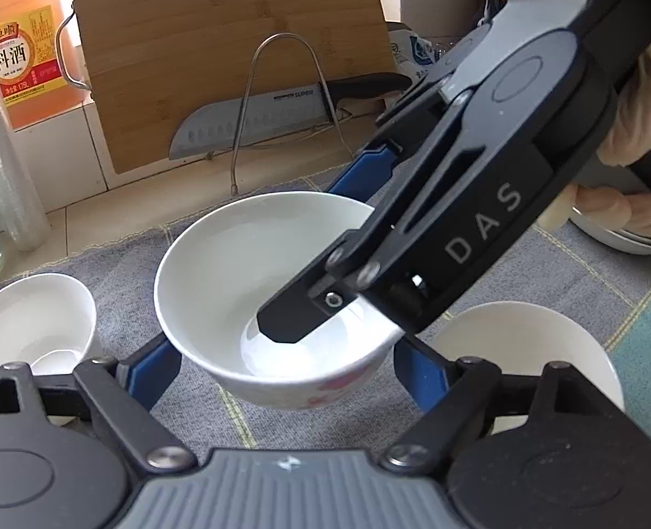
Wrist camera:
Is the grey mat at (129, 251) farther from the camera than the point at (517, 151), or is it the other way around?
the grey mat at (129, 251)

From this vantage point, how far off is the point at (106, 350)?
9.8 inches

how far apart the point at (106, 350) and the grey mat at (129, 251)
4.4 inches

